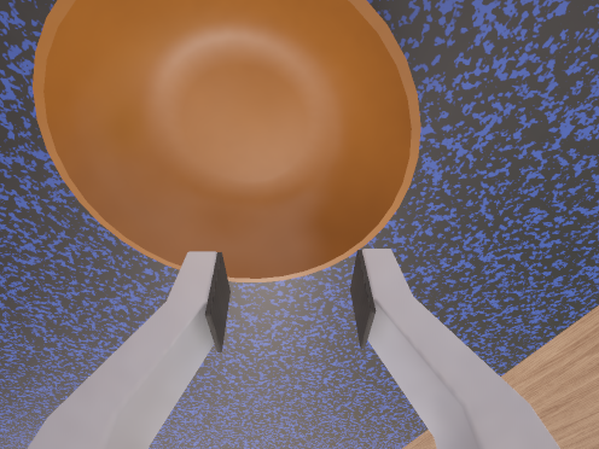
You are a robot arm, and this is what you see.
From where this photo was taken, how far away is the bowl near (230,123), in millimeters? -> Approx. 140 millimeters.
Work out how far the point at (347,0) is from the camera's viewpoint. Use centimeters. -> Approx. 8.7 centimeters.
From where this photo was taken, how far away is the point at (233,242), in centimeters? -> Approx. 16.5 centimeters.
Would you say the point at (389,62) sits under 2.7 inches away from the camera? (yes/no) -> No.
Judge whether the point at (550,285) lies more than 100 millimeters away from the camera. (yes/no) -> Yes.
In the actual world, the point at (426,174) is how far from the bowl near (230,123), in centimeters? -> Approx. 9.5 centimeters.
